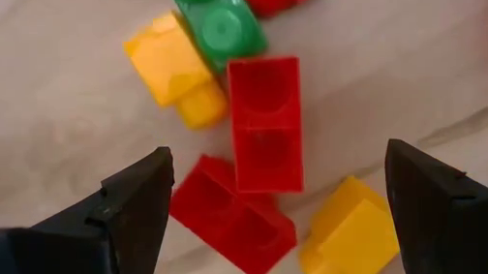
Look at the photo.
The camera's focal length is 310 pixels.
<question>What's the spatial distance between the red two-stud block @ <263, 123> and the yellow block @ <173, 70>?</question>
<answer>About 5.0 cm.</answer>
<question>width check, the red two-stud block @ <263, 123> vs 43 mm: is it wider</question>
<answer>No</answer>
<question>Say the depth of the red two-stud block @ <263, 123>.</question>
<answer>About 14.6 cm from the camera.</answer>
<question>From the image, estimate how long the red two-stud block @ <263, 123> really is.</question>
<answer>Estimated 6.3 cm.</answer>
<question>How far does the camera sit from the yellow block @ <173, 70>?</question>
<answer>15.3 cm from the camera.</answer>
